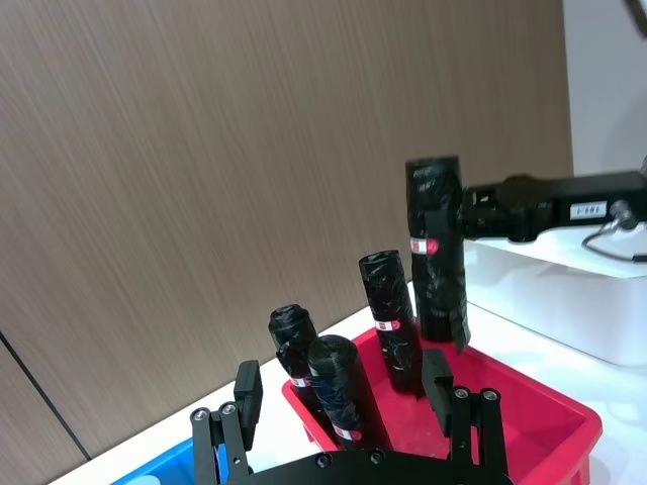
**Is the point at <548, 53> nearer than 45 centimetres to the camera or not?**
no

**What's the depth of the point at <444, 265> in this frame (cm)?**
Approximately 31 centimetres.

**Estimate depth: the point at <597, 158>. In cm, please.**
79 centimetres.

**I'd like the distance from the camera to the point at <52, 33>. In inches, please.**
17 inches from the camera.

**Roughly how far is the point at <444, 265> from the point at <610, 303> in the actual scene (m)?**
Best guess: 0.19 metres.

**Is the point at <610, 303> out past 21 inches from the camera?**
no

